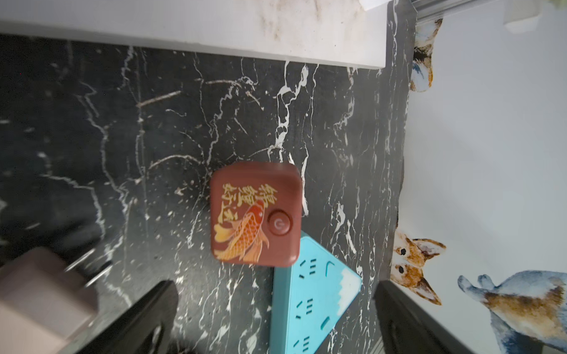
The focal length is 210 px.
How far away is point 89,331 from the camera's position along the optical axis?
0.118 metres

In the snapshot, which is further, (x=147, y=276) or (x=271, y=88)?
(x=271, y=88)

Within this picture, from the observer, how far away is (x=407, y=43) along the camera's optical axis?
0.414 m

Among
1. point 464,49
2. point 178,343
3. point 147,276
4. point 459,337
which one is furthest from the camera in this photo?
point 459,337

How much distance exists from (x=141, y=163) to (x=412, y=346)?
6.11 inches

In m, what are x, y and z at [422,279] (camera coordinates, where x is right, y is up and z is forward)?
(0.341, -0.238, 0.532)

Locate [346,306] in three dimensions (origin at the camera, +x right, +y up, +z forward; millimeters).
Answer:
(73, -142, 250)

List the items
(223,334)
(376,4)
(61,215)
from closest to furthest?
(61,215)
(223,334)
(376,4)

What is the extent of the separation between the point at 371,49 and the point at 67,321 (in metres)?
0.361

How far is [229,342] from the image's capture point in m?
0.191

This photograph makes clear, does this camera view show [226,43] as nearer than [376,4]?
Yes

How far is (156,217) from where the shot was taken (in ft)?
0.445

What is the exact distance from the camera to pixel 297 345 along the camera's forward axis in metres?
0.212

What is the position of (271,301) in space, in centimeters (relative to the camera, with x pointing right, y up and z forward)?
(-1.3, -12.4, 22.3)

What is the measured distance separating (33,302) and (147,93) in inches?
4.21

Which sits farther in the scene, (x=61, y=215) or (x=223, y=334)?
(x=223, y=334)

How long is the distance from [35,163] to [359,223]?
0.368 m

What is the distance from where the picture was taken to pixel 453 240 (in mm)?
483

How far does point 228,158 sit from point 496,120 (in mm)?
531

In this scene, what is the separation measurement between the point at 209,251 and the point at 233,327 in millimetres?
79

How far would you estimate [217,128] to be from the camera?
15.8 cm

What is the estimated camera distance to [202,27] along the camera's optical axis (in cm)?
12.7

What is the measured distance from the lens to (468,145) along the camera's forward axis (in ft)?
1.477
